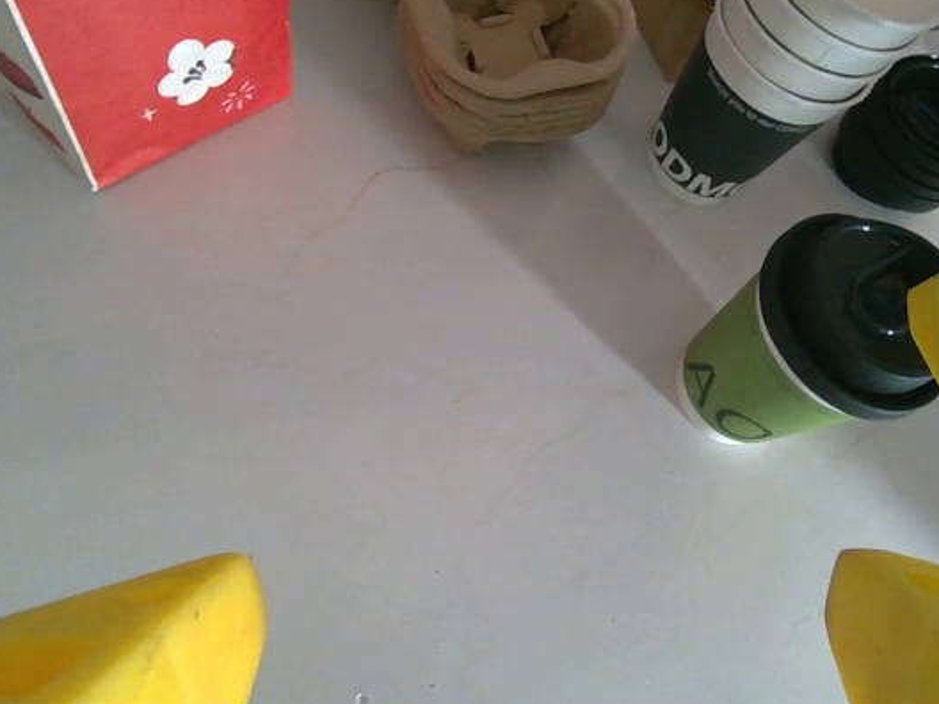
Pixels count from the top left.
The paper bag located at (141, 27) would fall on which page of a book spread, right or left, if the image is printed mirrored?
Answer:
Right
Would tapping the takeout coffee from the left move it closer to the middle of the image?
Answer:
No
